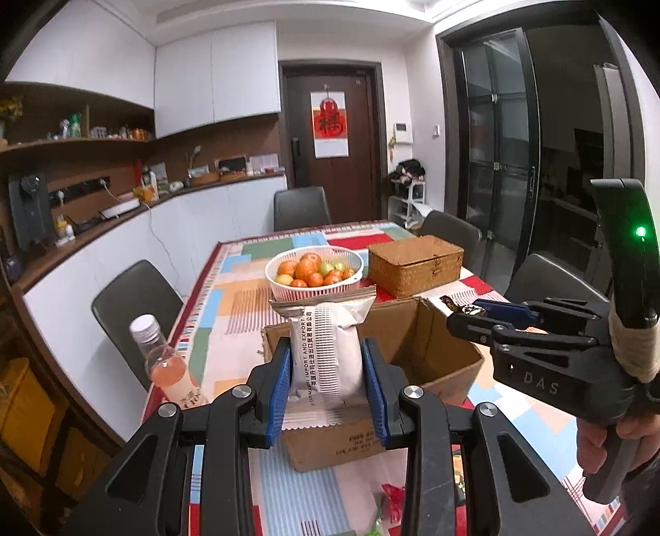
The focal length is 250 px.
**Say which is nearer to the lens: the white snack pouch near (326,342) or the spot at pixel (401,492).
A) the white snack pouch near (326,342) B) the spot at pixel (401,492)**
A

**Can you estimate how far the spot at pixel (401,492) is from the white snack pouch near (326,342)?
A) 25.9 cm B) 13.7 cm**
A

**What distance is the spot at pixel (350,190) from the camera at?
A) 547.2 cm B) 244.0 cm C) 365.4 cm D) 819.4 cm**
B

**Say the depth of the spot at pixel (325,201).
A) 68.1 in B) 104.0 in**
A

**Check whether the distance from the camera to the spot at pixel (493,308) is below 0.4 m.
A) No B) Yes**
B

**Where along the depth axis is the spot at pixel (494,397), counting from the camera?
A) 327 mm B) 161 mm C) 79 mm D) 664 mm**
A

